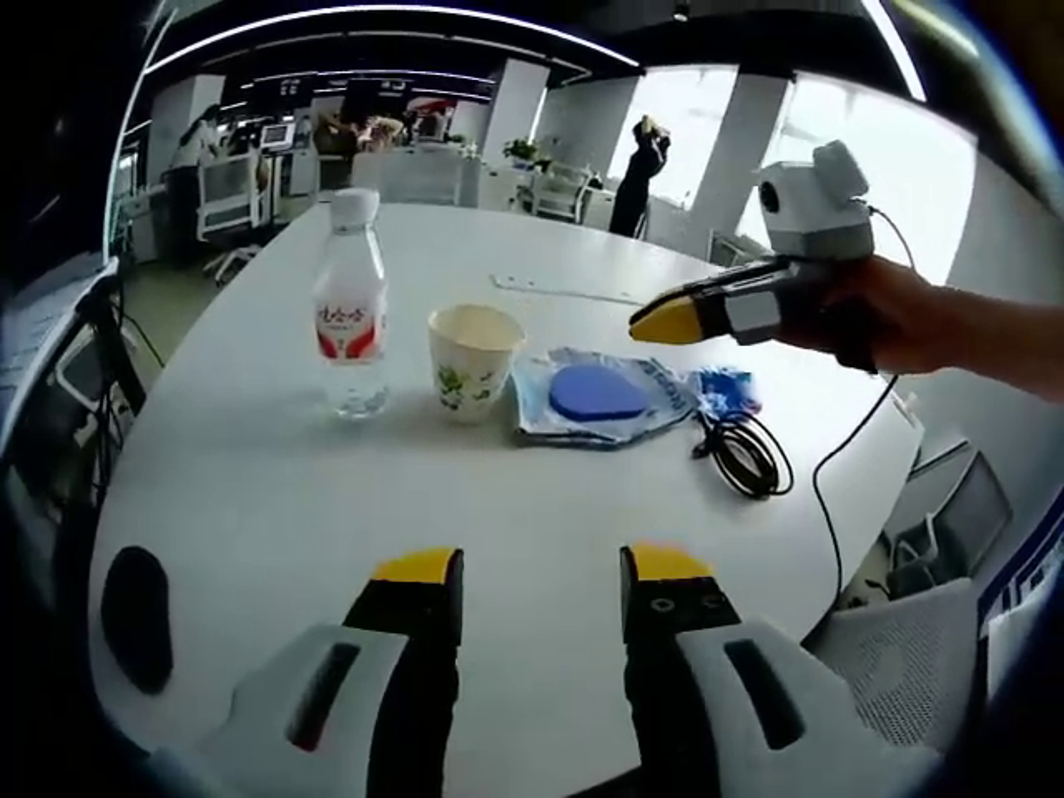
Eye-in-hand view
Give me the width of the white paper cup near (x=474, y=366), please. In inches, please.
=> 2.3
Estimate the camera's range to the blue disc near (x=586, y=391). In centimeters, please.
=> 34.5
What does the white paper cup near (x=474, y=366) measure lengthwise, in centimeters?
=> 9.4
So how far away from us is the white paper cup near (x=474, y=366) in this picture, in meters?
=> 0.245
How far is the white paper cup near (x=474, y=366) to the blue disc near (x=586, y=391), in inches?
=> 5.4
